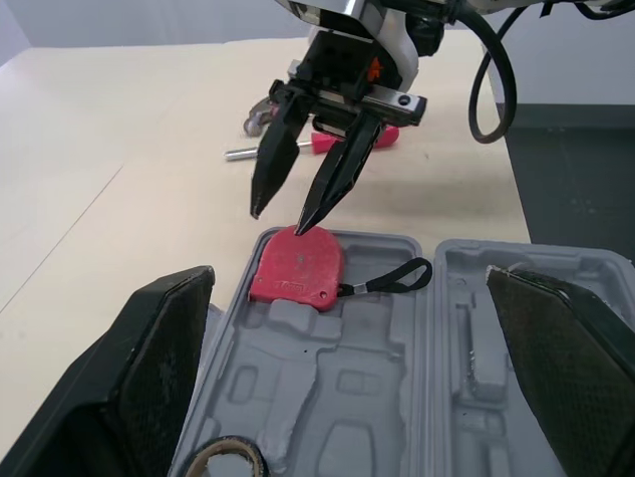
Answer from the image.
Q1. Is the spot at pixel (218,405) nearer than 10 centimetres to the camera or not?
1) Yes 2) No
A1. 2) No

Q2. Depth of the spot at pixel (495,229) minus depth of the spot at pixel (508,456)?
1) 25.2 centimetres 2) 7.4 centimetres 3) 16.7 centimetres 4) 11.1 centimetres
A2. 4) 11.1 centimetres

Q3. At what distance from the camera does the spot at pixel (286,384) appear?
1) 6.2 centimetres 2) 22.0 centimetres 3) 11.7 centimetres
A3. 2) 22.0 centimetres

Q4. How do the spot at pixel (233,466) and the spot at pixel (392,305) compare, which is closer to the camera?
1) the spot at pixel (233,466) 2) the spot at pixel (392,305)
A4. 1) the spot at pixel (233,466)

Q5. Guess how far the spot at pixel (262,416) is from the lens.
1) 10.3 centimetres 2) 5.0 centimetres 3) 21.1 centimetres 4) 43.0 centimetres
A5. 3) 21.1 centimetres

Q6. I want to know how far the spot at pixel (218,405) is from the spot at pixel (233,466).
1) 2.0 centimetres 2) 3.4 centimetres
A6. 2) 3.4 centimetres

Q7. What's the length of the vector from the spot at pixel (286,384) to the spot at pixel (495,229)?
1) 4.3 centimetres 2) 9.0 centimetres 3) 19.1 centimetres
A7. 3) 19.1 centimetres

